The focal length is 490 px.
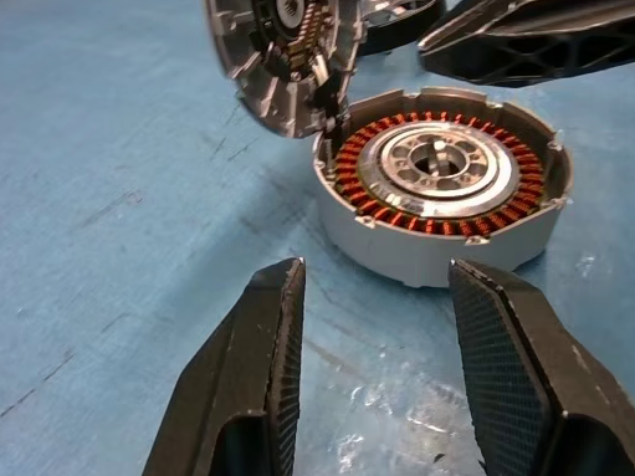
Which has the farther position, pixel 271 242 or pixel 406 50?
pixel 406 50

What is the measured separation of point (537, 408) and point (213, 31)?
4.93 inches

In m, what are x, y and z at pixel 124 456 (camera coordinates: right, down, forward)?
(-0.054, 0.061, 0.140)

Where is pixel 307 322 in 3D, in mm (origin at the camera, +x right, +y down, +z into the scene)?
(-3, 29, 168)

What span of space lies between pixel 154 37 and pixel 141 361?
261 millimetres

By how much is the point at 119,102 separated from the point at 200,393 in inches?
10.20

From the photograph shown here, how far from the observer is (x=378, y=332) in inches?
6.45

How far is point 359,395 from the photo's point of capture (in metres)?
0.148

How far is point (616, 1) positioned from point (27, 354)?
0.207 m

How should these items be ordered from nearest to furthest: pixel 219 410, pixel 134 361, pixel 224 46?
pixel 219 410 → pixel 224 46 → pixel 134 361

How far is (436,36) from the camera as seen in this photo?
5.70 inches

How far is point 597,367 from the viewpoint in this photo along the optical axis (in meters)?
0.064

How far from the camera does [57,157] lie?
9.70 inches

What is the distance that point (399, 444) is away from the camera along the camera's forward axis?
0.137 m

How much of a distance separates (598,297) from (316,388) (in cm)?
10.4

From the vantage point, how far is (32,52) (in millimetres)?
333

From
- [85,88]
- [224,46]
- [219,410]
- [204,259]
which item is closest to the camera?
[219,410]

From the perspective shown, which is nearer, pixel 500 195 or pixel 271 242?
pixel 500 195

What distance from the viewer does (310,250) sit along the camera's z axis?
0.633 feet

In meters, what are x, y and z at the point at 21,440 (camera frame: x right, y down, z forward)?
(-0.085, 0.058, 0.145)

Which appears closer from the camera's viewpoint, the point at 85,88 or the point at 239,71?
the point at 239,71

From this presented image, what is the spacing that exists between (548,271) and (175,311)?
0.136 meters

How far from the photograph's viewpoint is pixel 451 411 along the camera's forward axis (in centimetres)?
14.3
